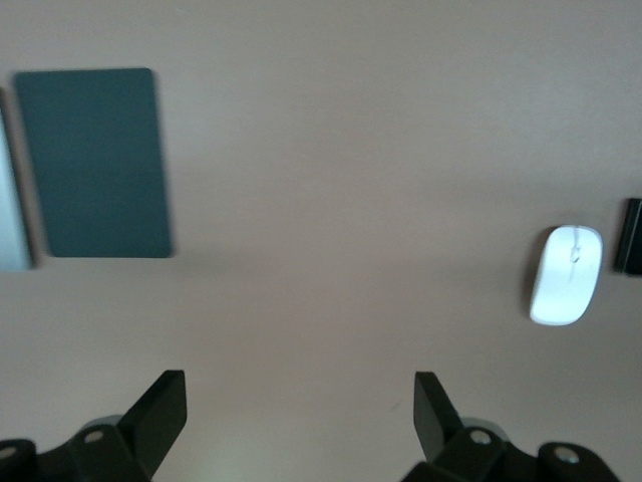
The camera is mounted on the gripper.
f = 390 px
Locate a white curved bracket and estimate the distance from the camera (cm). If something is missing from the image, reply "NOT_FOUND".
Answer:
NOT_FOUND
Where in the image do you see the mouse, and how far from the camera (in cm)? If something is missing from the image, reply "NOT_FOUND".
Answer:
<566, 274>, 41 centimetres
